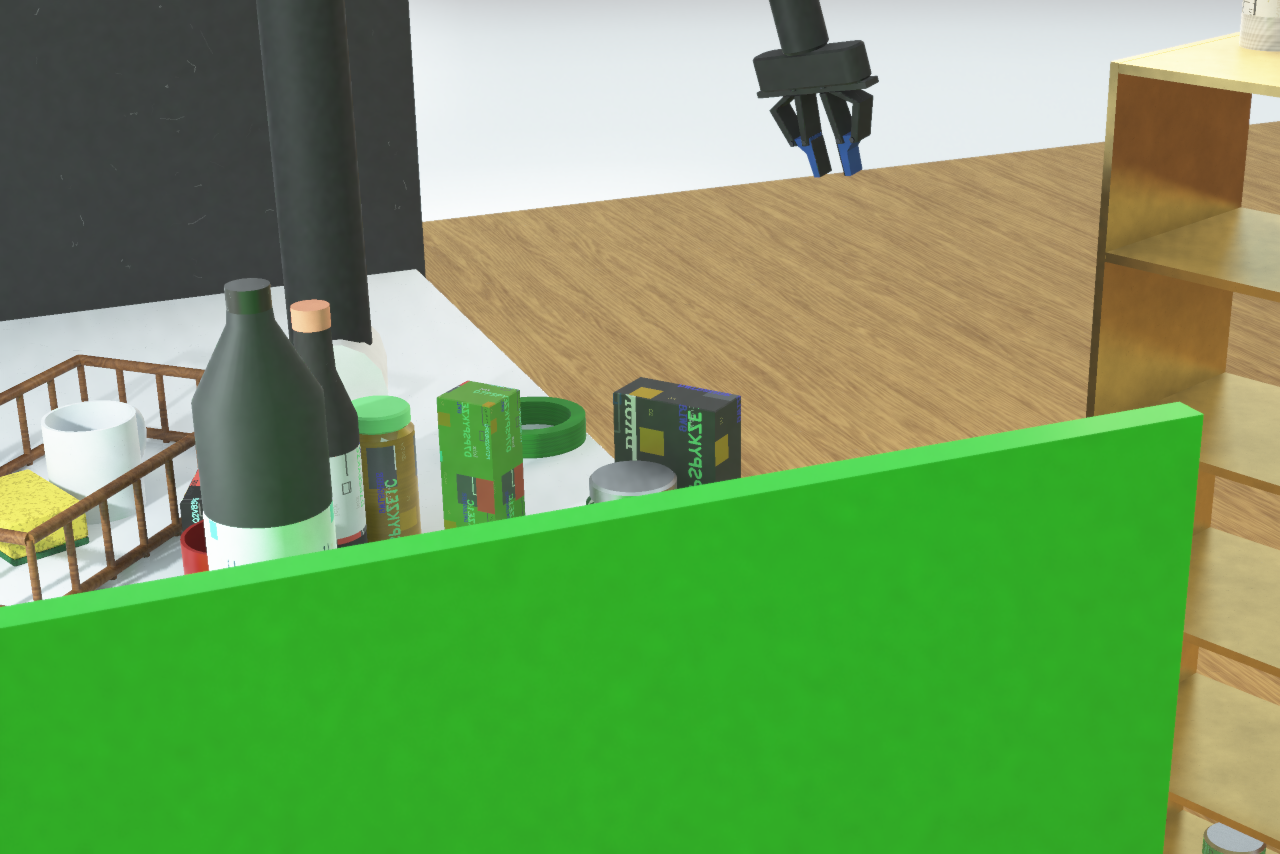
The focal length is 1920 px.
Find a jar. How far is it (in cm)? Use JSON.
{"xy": [388, 467], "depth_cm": 157.1}
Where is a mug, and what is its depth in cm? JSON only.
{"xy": [95, 451], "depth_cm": 165.2}
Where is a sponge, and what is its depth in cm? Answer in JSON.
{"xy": [32, 509], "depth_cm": 160.9}
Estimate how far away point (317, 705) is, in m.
0.833
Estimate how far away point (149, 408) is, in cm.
194.3
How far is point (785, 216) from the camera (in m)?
6.065
